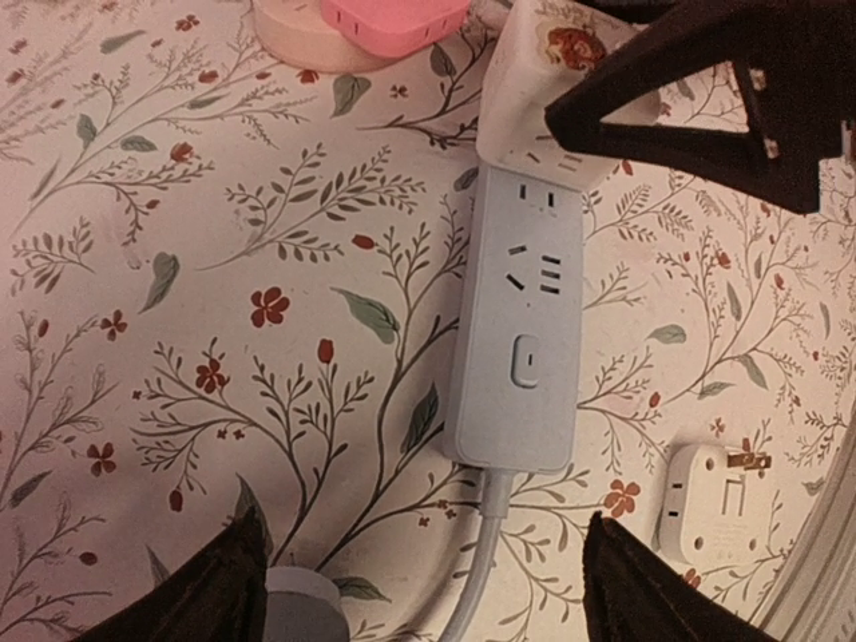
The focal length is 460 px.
left or right: which way should the white adapter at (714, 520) move to be centred horizontally in the shot?
A. left B. right
A.
Select right or left: which side of the plug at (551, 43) is the white adapter on in the image?
A. right B. left
A.
In the camera frame, which vertical direction should the end effector take to move toward the plug: up or down?
A. up B. down
A.
